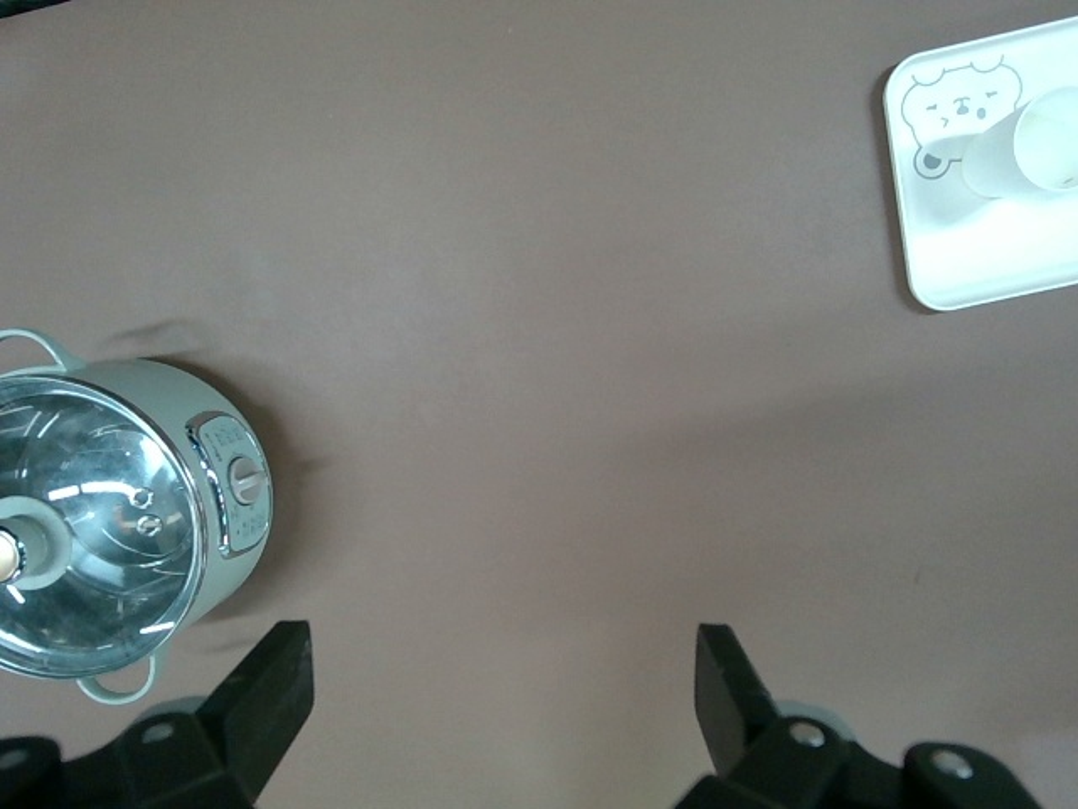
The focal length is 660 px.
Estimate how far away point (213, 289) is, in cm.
60.1
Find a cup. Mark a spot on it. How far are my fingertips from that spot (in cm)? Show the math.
Where the fingertips would meet: at (503, 658), depth ~ 16.4 cm
Cup: at (1031, 149), depth ~ 51.9 cm
Ahead = object depth - fingertip depth = 51.9 - 16.4 = 35.5 cm
Right of the fingertips ~ 40.1 cm
Down from the fingertips ~ -27.3 cm
Total distance = sqrt(ahead**2 + right**2 + down**2) = sqrt(35.5**2 + 40.1**2 + (-27.3)**2) = 60.1 cm
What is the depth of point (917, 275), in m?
0.580
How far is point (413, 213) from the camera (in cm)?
58.8
